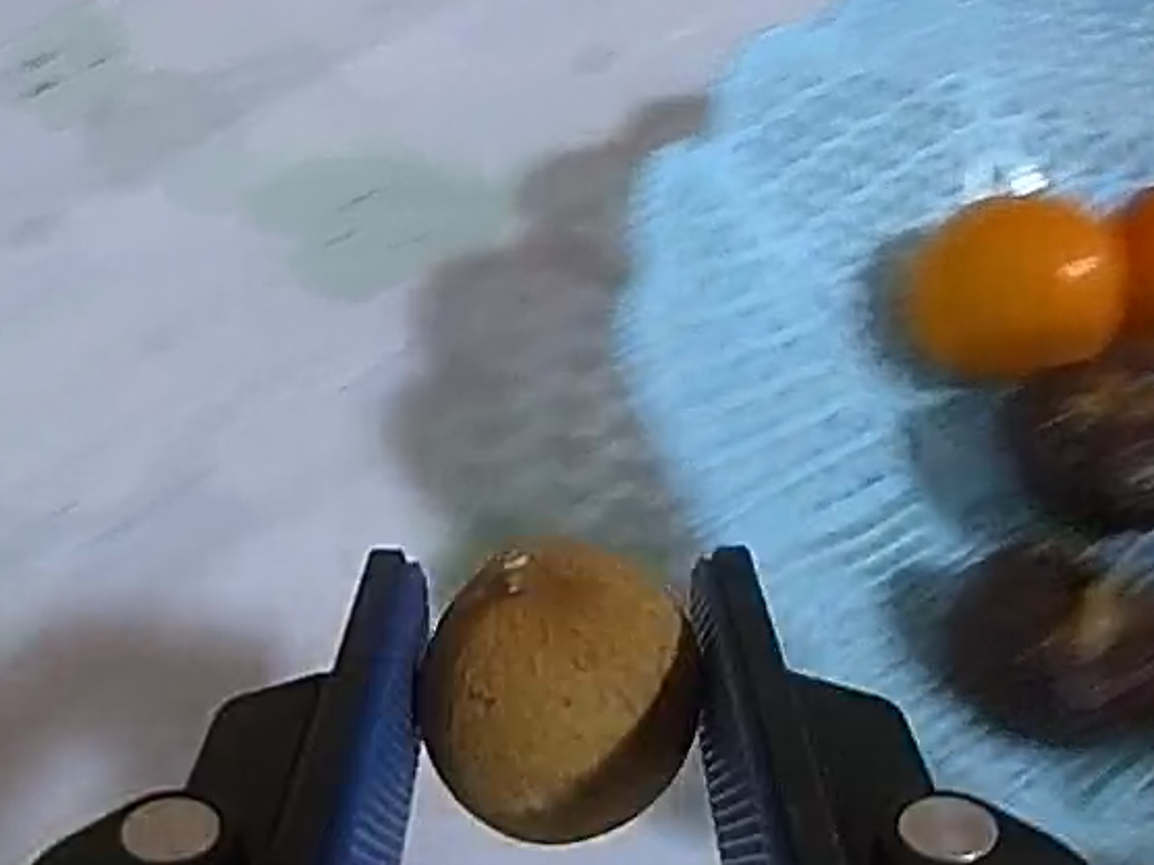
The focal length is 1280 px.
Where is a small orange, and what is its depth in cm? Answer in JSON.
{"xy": [1013, 291], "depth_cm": 23.2}
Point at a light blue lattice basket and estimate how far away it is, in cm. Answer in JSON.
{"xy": [1094, 77], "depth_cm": 27.7}
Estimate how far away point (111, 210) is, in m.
0.313
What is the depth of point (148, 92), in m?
0.349
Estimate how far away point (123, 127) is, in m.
0.337
